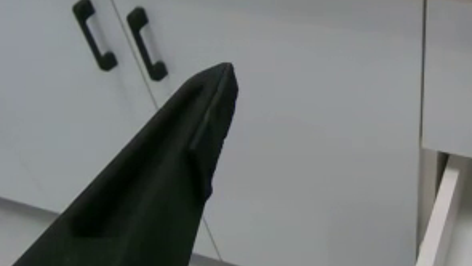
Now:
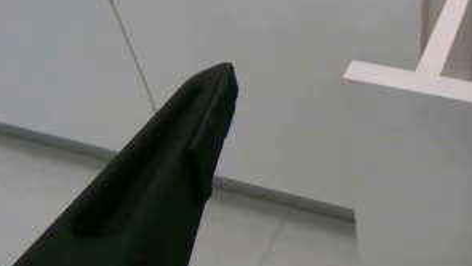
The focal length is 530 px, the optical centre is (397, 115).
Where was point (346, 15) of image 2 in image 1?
[361, 186]
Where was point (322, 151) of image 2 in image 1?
[339, 262]
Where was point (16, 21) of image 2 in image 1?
[97, 159]
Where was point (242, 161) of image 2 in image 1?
[275, 262]
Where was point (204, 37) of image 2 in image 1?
[250, 186]
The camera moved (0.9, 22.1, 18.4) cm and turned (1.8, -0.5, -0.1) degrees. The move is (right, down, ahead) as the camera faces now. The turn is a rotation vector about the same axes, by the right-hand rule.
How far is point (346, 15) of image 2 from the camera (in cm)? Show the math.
Match in image 1: (361, 186)
Lens distortion: small
Corrected for the turn = (361, 186) rotated by (-1.8, 0.5, 0.1) degrees = (365, 203)
Shift in y = 203 - 15 = 188 px
Pixels from centre = 203 - 115 = 88 px
Depth = (focal length * move down - pixels from centre * move ahead) / shift = (530 * 22.1 - 88 * 18.4) / 188 = (11713 - 1619.2) / 188 = 10093.8 / 188 = 53.7 cm
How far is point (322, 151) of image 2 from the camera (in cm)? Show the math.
Match in image 1: (339, 262)
Lens distortion: small
Corrected for the turn = (339, 262) rotated by (-1.8, 0.5, 0.1) degrees = (343, 280)
Shift in y = 280 - 151 = 129 px
Pixels from centre = 280 - 115 = 165 px
Depth = (focal length * move down - pixels from centre * move ahead) / shift = (530 * 22.1 - 165 * 18.4) / 129 = (11713 - 3036) / 129 = 8677 / 129 = 67.3 cm
